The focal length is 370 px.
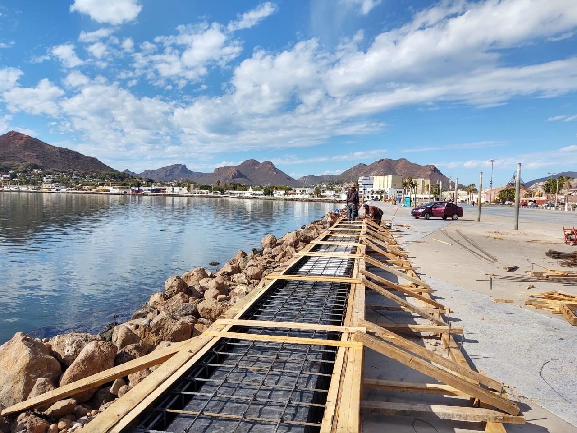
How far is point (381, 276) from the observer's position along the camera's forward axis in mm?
11125

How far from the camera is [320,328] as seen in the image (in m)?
4.69

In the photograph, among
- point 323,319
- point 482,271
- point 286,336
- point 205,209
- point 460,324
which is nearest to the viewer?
point 286,336

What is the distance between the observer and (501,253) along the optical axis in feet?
47.9

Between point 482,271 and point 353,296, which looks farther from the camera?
point 482,271

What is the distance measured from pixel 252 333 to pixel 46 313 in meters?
9.74

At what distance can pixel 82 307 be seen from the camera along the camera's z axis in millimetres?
12023

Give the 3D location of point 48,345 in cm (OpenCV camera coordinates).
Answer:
(-422, 227, 652)

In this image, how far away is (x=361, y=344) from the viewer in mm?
4152

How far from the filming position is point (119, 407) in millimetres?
3088

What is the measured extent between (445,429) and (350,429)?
1.52 meters

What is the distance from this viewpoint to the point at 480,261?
1280 centimetres

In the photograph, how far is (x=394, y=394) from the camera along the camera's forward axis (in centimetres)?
434

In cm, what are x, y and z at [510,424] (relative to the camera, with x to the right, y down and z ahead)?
(231, 216, 386)

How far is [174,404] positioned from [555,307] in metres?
7.47

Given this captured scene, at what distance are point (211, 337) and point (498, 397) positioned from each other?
10.5ft

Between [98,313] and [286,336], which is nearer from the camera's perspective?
[286,336]

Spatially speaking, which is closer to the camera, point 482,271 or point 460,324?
point 460,324

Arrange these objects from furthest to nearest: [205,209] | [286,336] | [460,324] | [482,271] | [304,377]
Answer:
[205,209] > [482,271] > [460,324] > [286,336] > [304,377]

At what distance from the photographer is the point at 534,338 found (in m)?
5.97

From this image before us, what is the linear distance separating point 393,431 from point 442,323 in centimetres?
294

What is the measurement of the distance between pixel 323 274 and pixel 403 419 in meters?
4.20

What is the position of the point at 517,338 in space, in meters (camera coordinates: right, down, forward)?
(3.71, 1.97, 6.00)
